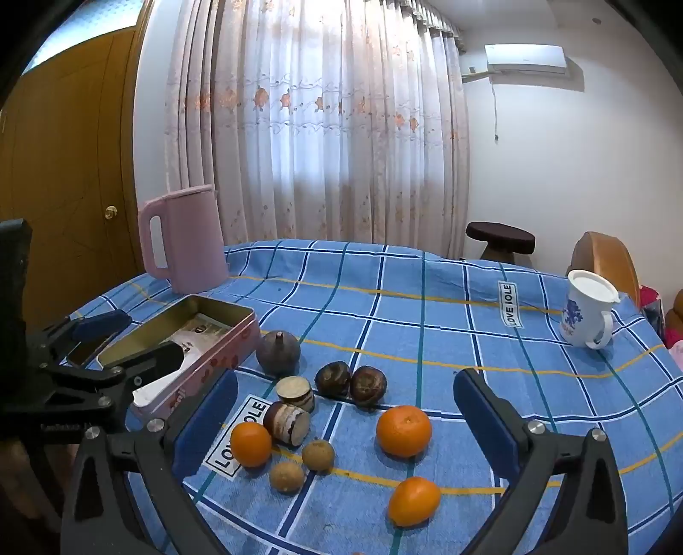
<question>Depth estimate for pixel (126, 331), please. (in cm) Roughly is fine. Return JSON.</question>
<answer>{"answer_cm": 35}</answer>
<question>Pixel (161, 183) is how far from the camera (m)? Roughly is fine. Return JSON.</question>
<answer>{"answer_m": 0.79}</answer>
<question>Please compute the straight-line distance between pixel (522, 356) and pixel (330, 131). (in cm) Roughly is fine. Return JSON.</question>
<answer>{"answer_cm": 137}</answer>
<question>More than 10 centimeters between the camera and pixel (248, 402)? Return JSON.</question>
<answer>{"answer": true}</answer>
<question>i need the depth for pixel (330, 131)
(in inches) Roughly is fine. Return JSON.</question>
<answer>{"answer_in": 48}</answer>
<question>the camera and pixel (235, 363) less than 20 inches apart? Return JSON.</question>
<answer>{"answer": true}</answer>
